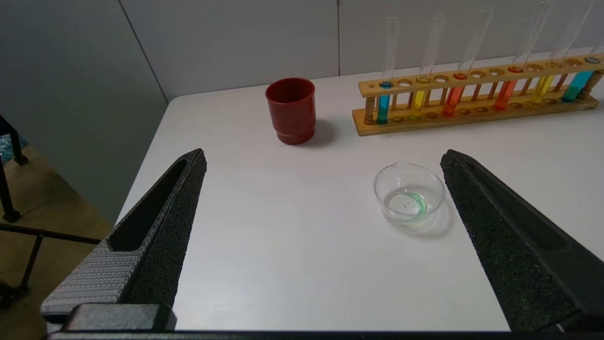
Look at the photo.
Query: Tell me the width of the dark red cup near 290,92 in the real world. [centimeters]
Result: 7.3 centimeters
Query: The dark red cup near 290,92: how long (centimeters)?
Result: 11.5 centimeters
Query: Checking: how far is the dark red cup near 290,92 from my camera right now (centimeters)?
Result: 53.8 centimeters
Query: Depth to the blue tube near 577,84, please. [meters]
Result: 0.505 meters
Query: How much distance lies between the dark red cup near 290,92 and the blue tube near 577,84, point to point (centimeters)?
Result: 48.3 centimeters
